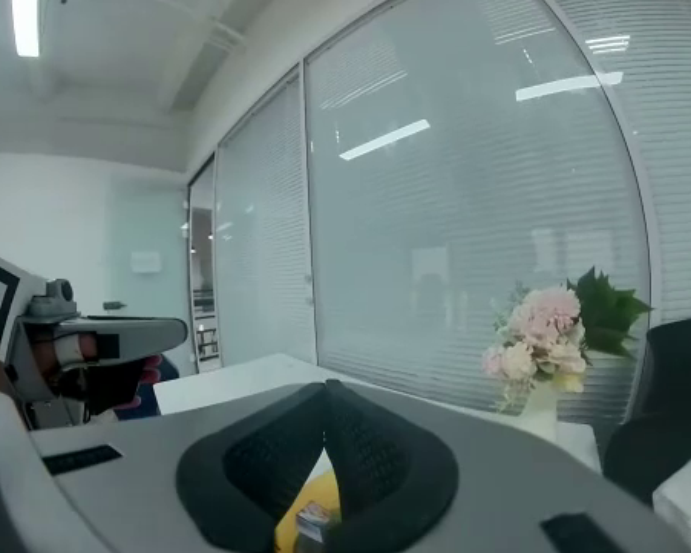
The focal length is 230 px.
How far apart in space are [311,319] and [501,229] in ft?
2.460

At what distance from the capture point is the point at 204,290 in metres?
2.186

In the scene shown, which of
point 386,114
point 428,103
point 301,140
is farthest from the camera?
point 301,140

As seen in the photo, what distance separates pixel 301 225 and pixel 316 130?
44.0 cm

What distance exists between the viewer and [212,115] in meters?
1.628

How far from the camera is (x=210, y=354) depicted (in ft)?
7.311

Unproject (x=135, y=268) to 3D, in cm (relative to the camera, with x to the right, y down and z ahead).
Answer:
(-196.5, -5.2, 168.2)

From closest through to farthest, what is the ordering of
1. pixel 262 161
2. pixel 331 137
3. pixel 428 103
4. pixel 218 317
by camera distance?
pixel 428 103 < pixel 331 137 < pixel 262 161 < pixel 218 317

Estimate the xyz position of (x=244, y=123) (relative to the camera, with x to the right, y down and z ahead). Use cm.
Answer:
(-68.8, -106.6, 132.4)

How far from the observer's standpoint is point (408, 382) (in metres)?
0.708

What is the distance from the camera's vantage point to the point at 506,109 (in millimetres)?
484

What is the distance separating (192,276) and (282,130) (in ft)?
5.983

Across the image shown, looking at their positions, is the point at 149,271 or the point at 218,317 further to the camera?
the point at 149,271

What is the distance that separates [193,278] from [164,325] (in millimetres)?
2419

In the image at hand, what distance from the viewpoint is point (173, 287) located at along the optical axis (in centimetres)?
198.3

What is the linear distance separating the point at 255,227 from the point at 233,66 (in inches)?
63.87

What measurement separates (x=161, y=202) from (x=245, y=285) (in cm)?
162.7

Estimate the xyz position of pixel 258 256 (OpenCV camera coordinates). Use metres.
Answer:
(-0.476, -0.107, 1.201)

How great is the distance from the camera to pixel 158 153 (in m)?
1.825

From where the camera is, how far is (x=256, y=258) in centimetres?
120.7

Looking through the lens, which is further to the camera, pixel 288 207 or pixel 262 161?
pixel 262 161

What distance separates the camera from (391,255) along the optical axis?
29.15 inches

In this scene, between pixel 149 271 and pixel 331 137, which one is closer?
pixel 331 137
